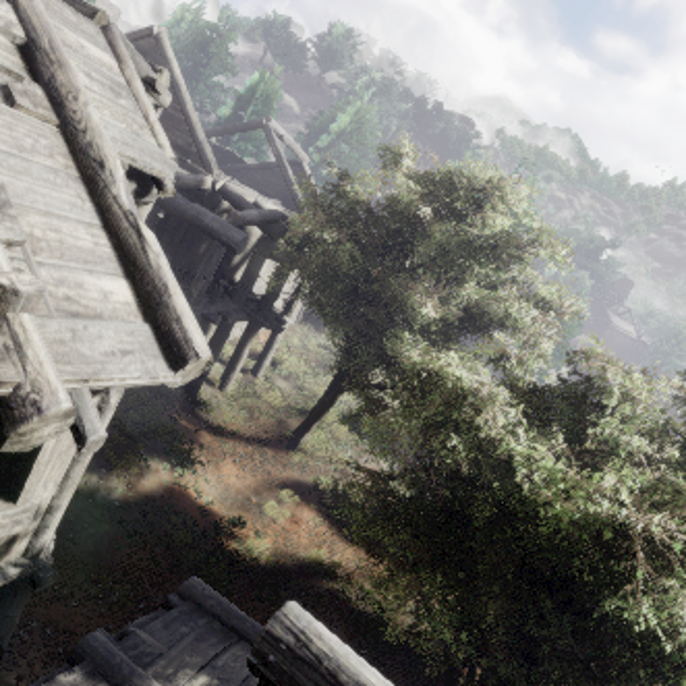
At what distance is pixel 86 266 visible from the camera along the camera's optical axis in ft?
19.5

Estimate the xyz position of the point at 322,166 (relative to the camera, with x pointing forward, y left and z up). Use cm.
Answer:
(4873, 181, 1299)

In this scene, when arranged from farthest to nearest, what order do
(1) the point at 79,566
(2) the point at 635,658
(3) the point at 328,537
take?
(3) the point at 328,537, (1) the point at 79,566, (2) the point at 635,658

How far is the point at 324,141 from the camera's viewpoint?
46727 millimetres

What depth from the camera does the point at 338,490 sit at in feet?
60.0

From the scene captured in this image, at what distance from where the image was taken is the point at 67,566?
11945 mm

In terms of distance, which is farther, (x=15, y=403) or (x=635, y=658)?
(x=635, y=658)

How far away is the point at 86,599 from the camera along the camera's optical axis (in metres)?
11.6

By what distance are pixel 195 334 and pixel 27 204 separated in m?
2.03

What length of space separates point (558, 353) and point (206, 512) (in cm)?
3061

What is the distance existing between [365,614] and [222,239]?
9.50 metres

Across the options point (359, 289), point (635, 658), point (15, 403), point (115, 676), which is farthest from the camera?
point (359, 289)

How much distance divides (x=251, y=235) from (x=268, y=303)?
114 inches

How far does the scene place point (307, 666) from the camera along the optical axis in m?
3.52

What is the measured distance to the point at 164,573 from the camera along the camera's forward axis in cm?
1312

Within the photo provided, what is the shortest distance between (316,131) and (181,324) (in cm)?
4584

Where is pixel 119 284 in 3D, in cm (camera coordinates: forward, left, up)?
(632, 225, 59)

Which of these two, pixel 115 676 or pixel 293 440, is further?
pixel 293 440

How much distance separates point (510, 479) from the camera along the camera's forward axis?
32.8 ft

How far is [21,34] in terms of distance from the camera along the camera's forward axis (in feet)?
22.7

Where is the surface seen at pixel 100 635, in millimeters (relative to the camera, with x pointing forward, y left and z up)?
(6961, 2658, -3176)

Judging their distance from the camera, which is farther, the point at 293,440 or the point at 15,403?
the point at 293,440

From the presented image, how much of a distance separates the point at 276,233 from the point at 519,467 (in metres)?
11.7
